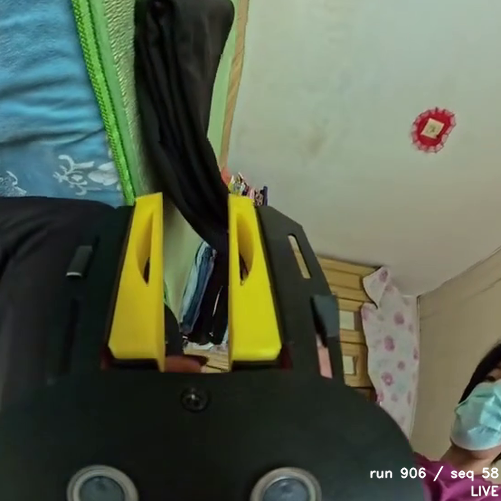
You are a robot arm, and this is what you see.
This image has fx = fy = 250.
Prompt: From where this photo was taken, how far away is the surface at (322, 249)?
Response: 3.60 meters.

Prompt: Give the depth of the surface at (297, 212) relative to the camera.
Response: 2.98 meters.

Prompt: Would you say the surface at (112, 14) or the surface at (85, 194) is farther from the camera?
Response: The surface at (85, 194).

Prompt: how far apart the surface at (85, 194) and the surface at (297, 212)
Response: 2.68 meters.

